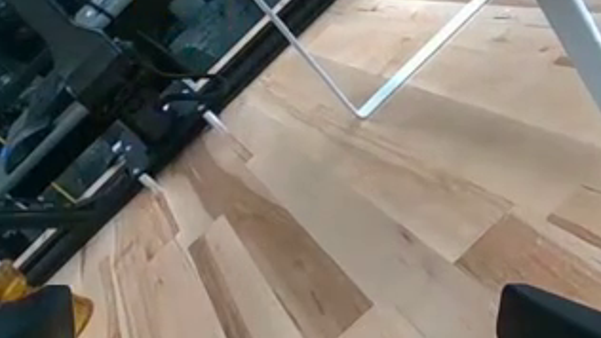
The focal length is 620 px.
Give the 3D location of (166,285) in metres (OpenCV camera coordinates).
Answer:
(-0.117, 0.102, 0.524)

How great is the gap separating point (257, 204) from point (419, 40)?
19.3 centimetres

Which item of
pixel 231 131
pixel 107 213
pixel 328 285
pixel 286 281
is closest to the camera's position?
pixel 328 285

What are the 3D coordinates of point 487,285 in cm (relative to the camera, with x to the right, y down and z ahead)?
(8.8, 5.6, 30.2)

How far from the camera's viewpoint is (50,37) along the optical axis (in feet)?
2.179

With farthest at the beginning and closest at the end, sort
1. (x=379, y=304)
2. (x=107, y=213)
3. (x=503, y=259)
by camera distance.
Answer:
(x=107, y=213)
(x=379, y=304)
(x=503, y=259)

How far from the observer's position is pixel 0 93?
10.971ft

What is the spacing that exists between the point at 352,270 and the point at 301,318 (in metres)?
0.042

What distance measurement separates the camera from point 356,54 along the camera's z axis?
605 millimetres

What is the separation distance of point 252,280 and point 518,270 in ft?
0.656

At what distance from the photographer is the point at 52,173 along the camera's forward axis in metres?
1.089

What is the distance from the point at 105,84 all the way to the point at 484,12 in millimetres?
416

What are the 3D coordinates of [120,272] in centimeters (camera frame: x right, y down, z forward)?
(-18.3, 10.5, 61.0)

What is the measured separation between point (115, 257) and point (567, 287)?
49.4cm

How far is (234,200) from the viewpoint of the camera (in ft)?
1.827

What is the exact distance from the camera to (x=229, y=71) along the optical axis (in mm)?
800

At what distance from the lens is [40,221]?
2.382 feet

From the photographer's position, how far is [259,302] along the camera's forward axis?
413mm

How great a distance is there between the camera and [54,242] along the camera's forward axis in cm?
77.1

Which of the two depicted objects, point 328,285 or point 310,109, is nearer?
point 328,285

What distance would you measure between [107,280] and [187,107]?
0.248 metres

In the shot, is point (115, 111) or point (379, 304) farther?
point (115, 111)
